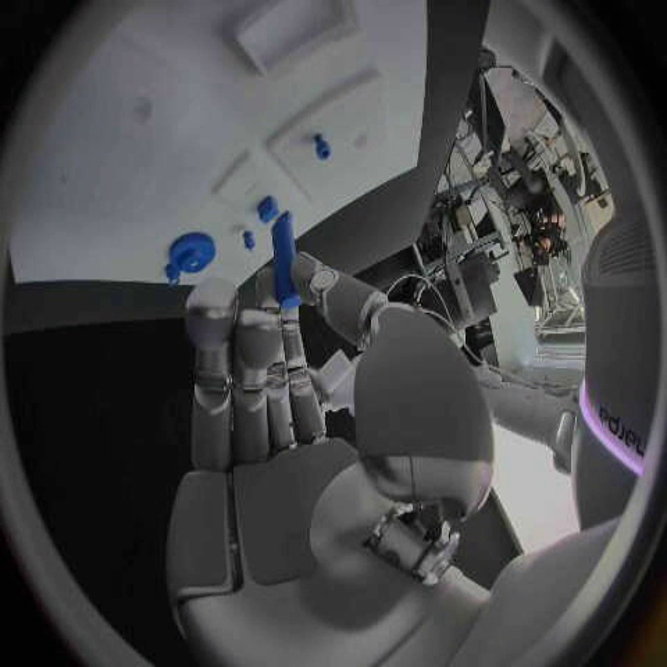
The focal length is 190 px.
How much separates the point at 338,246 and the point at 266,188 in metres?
0.260

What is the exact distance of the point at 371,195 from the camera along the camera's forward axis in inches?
10.75

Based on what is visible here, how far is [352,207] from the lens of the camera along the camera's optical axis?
0.952ft

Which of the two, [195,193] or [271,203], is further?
[271,203]

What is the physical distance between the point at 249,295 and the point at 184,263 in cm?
27.1

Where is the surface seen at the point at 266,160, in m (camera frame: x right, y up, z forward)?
(-0.061, 0.135, 0.145)

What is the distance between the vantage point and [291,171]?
6.65 inches

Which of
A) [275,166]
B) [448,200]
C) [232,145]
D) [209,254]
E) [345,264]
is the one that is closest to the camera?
[232,145]

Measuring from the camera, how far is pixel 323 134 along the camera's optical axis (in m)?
0.138

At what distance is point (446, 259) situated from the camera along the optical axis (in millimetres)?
1008

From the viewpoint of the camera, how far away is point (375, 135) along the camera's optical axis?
0.518 feet

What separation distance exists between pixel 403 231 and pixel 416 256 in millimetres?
730

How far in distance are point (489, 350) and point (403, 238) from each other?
3.296 metres

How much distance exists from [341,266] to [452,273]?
923 millimetres

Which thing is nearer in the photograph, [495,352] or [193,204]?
[193,204]

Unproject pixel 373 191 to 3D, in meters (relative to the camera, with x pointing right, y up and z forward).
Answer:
(0.072, 0.184, 0.263)

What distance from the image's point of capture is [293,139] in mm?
133

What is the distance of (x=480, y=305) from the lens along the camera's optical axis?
1.004 meters

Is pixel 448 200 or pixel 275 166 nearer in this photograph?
pixel 275 166

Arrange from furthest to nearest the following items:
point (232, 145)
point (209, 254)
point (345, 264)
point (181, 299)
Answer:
1. point (345, 264)
2. point (181, 299)
3. point (209, 254)
4. point (232, 145)

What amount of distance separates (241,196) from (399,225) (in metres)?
0.390

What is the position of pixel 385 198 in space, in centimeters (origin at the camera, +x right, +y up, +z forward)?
(10.3, 19.6, 29.4)

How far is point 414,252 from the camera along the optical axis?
1.085 meters
